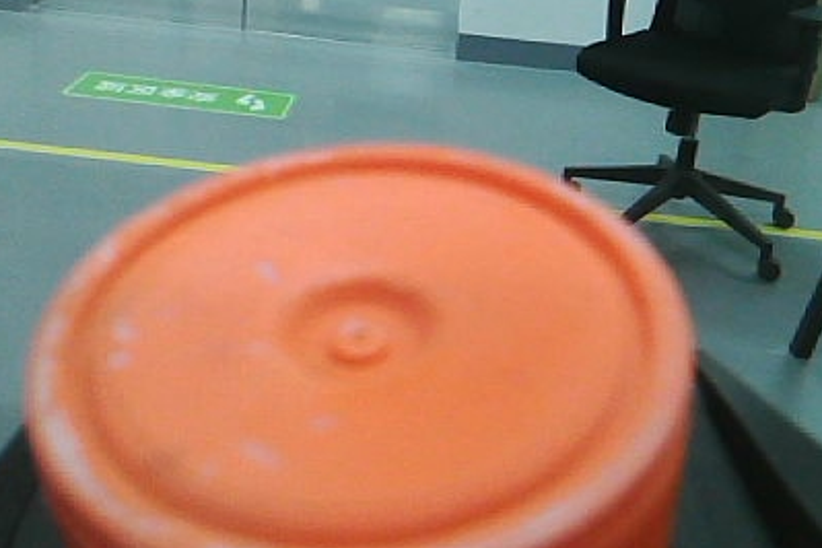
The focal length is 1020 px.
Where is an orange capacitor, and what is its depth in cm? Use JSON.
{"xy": [359, 386], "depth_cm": 7.5}
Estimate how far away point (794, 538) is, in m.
0.08
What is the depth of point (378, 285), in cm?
8.1
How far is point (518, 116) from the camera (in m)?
3.54
